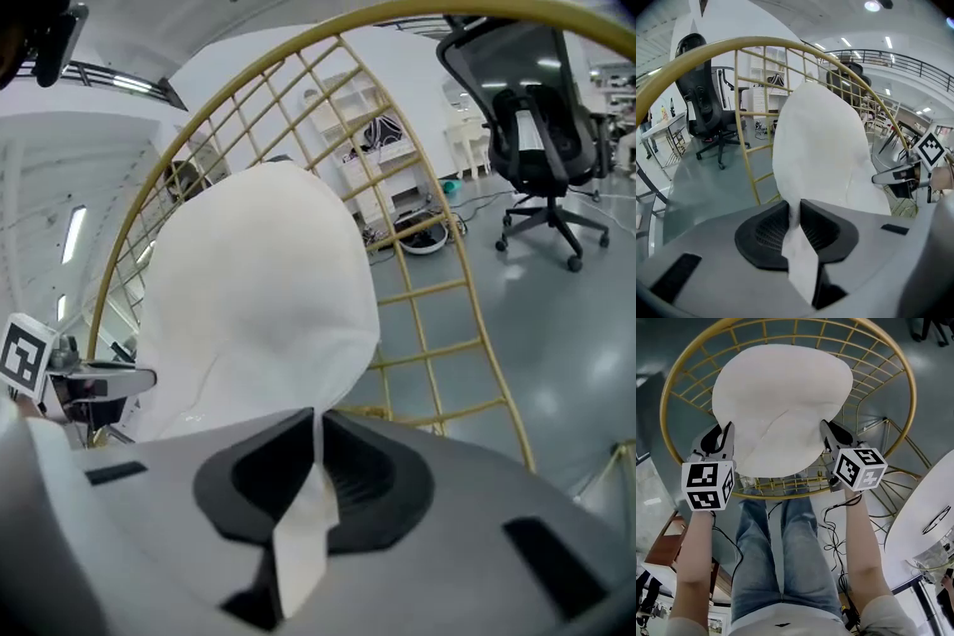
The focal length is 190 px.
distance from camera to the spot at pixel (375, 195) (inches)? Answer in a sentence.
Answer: The depth is 74.6 inches.
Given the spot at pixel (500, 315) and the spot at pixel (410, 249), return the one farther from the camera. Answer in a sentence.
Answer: The spot at pixel (410, 249), it's more distant.
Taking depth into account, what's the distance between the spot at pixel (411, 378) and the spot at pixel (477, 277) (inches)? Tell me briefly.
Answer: About 22.8 inches.
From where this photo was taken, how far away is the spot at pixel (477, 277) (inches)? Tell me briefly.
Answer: Roughly 27.5 inches.
